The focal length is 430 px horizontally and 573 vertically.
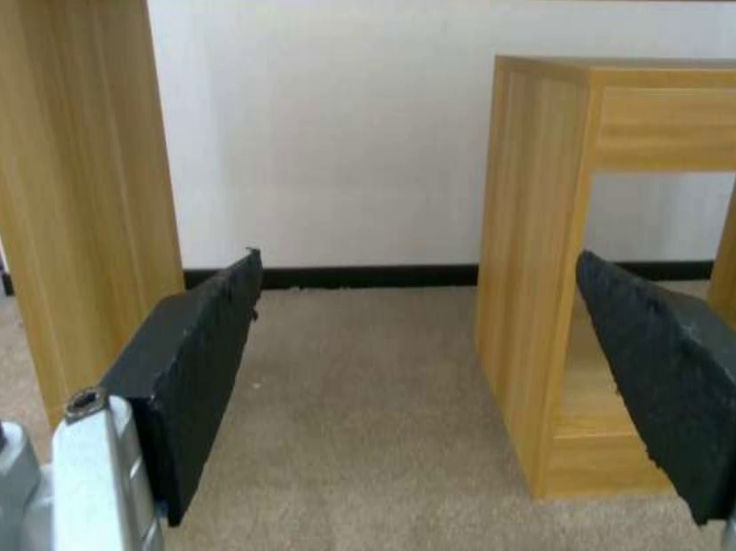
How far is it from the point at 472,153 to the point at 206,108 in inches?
25.99

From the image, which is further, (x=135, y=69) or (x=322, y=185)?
(x=322, y=185)

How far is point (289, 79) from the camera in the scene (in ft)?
3.397

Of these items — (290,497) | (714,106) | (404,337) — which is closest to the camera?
(714,106)

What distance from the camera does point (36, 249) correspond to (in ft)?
1.655

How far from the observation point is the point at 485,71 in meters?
1.021

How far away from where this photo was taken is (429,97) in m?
1.042

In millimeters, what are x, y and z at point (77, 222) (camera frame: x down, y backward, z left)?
(-52, -576, 382)

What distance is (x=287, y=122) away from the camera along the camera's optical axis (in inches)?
41.92

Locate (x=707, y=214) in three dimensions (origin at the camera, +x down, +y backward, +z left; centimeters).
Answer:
(-12.3, -110.5, -90.5)

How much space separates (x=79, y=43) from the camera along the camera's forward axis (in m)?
0.584

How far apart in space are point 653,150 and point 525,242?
19.5cm

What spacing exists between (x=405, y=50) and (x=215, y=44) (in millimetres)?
444

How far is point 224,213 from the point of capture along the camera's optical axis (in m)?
1.133

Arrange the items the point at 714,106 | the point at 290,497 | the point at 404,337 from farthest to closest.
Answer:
the point at 404,337 > the point at 290,497 > the point at 714,106

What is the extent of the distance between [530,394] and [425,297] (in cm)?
54.5

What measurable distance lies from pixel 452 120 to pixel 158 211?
0.677 metres

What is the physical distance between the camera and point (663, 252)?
1136mm

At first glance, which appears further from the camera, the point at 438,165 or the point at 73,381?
the point at 438,165

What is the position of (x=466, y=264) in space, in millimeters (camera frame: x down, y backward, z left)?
(-22, -1166, -270)

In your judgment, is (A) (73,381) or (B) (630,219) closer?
(A) (73,381)

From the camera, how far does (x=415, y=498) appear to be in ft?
2.143

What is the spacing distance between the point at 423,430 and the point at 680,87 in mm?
537
